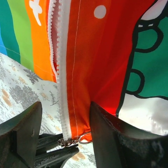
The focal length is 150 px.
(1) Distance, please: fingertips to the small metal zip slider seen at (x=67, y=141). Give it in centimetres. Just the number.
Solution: 3.5
